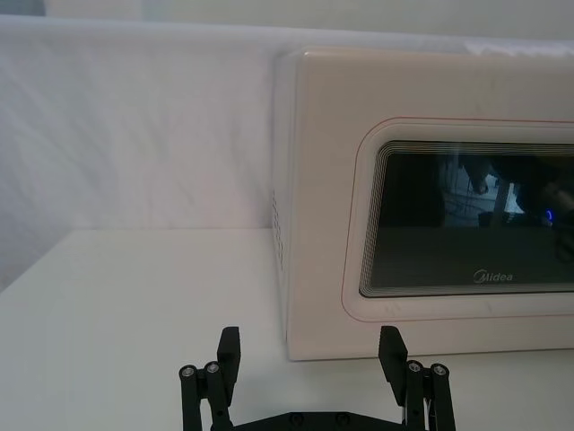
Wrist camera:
Query: How far off is the point at (482, 28) from whoever took this picture?
Result: It's 606 mm away.
Query: How far off is the point at (465, 302) from whoever took this picture?
Result: It's 296 mm away.
Query: How far off is the point at (547, 101) from whoever took this picture?
Result: It's 227 mm away.
Query: How far off is the point at (270, 359) from whoever took this picture?
Result: It's 329 mm away.
Query: How far off is the point at (30, 117) from whoever took this picture?
Result: It's 478 mm away.
Query: How far off is the point at (371, 363) from whoever took this picture?
Result: It's 324 mm away.
Query: Please report the distance between the lens and the point at (301, 354).
Result: 306 mm or so.
